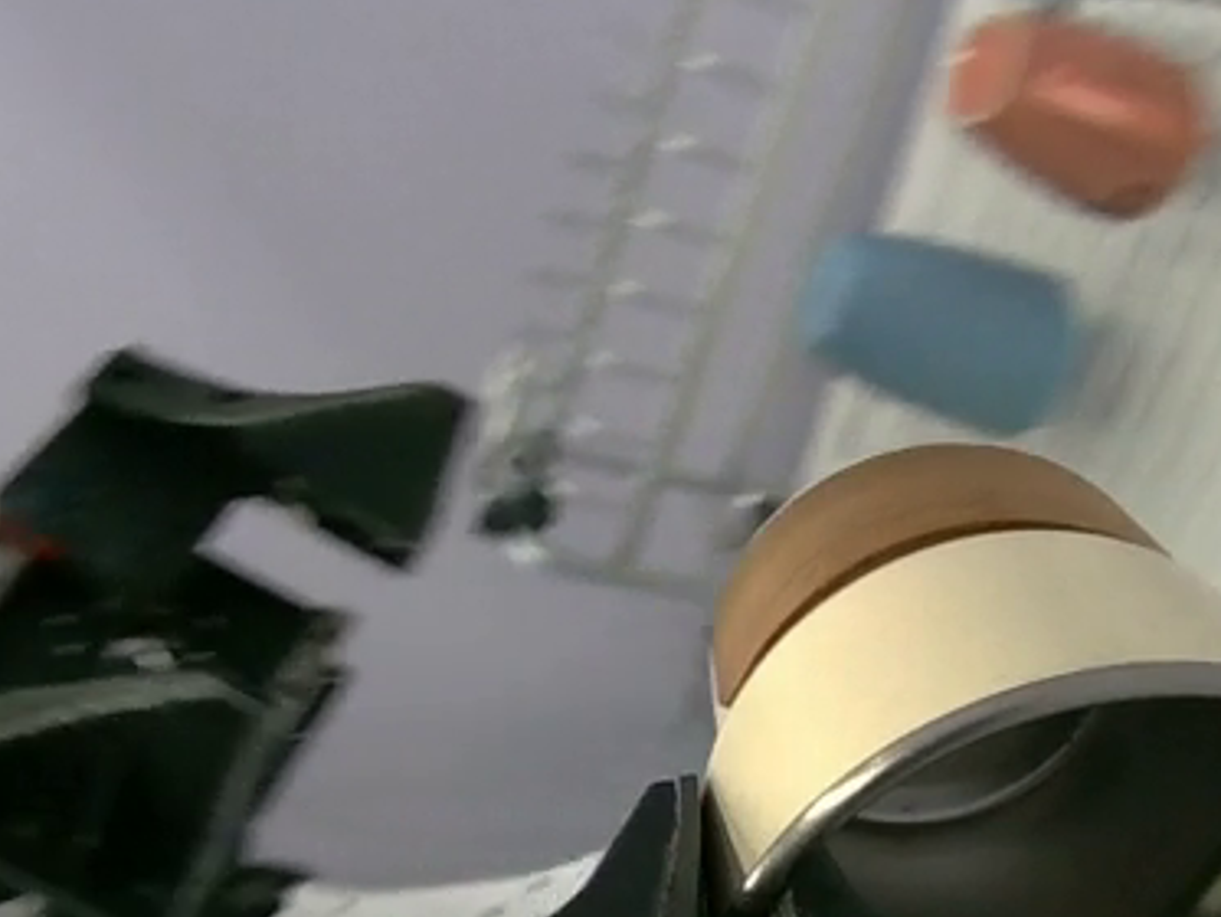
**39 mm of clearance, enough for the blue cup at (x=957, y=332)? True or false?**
False.

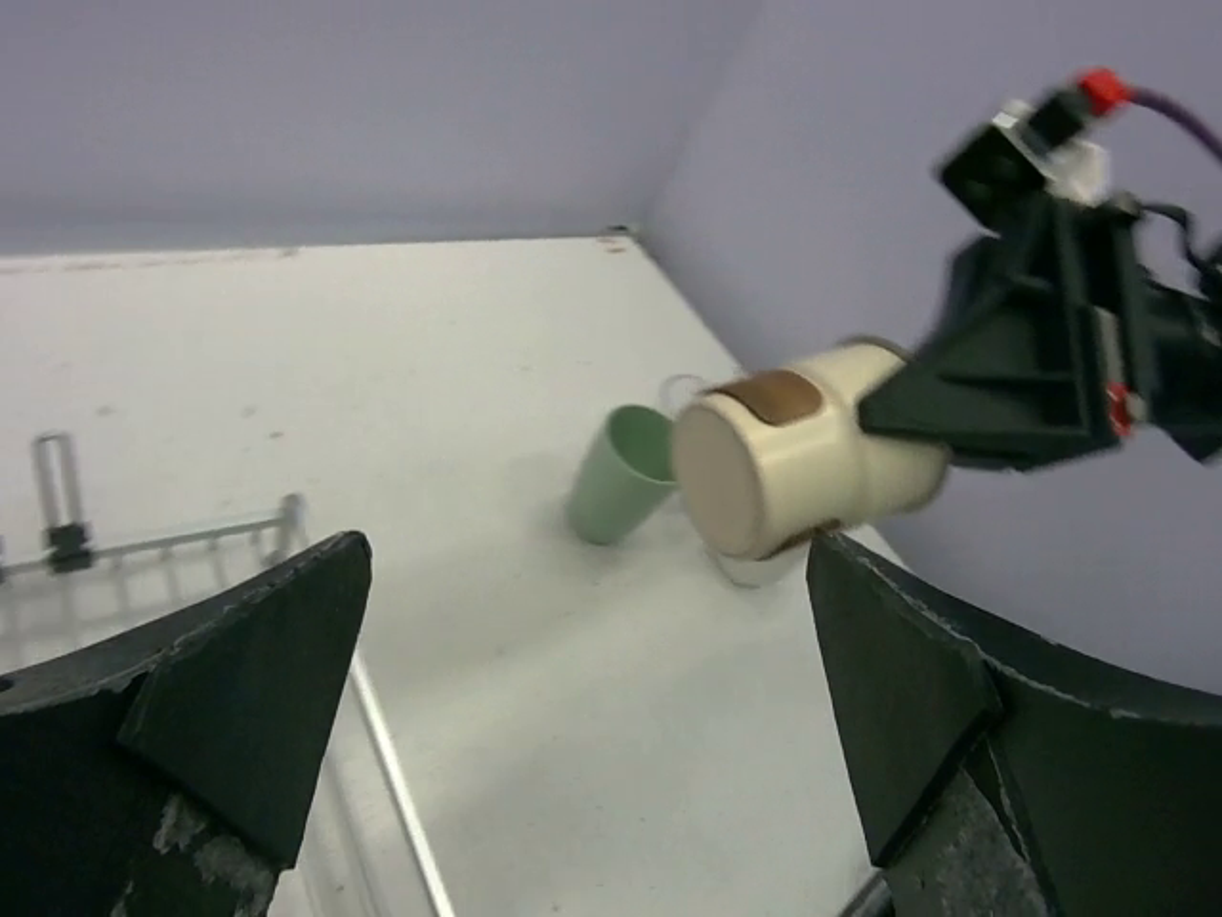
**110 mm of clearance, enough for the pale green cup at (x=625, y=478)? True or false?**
True.

